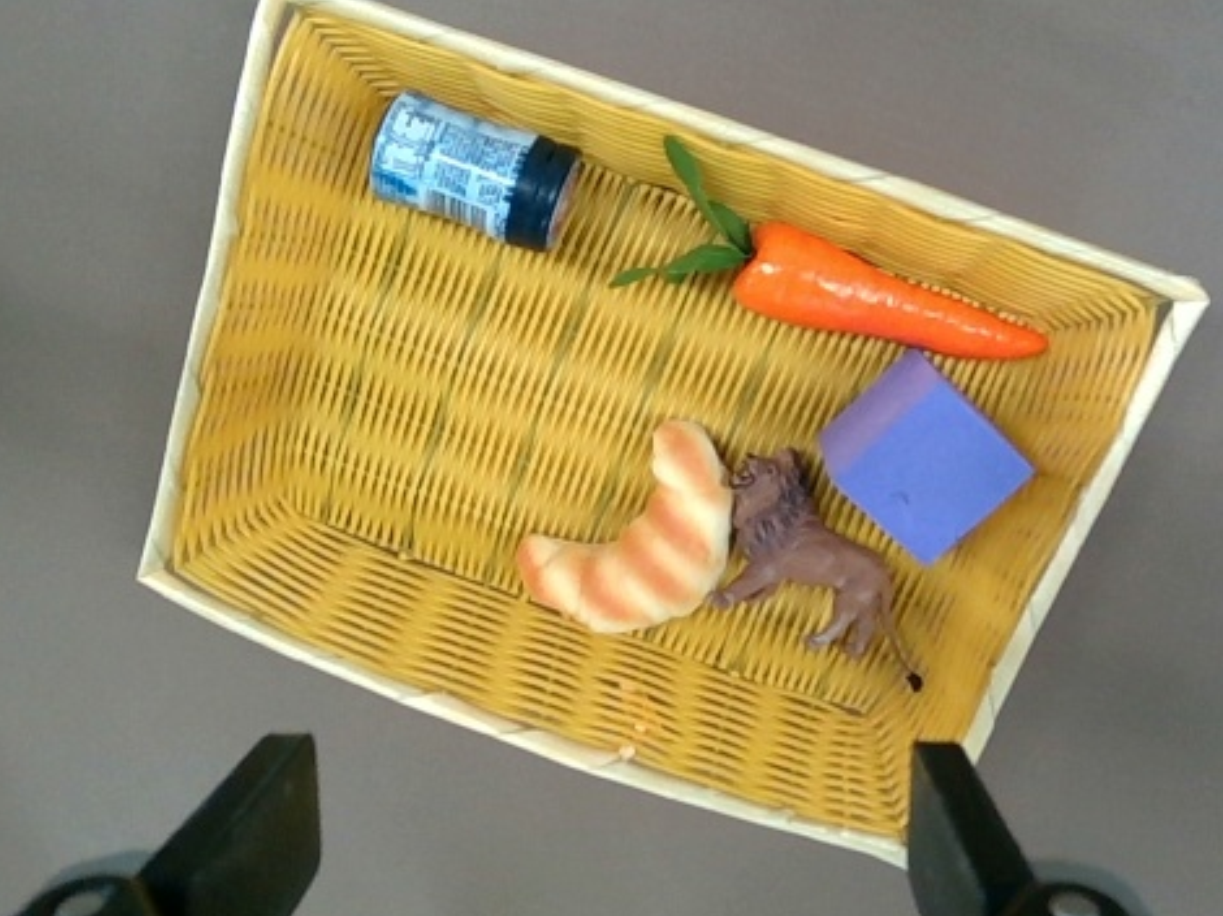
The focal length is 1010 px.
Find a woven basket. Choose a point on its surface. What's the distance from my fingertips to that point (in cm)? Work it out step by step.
Where the fingertips would meet: pixel (624, 763), depth ≈ 16.4 cm
Woven basket: pixel (243, 313), depth ≈ 44.4 cm
Ahead = object depth − fingertip depth = 44.4 − 16.4 = 28.0 cm
Right of the fingertips ≈ -18.7 cm
Down from the fingertips ≈ -9.7 cm
Total distance = √(ahead² + right² + down²) = √(28.0² + (-18.7)² + (-9.7)²) = 35.0 cm
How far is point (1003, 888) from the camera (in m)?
0.113
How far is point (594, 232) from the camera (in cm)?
46.5
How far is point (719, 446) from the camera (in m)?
0.487
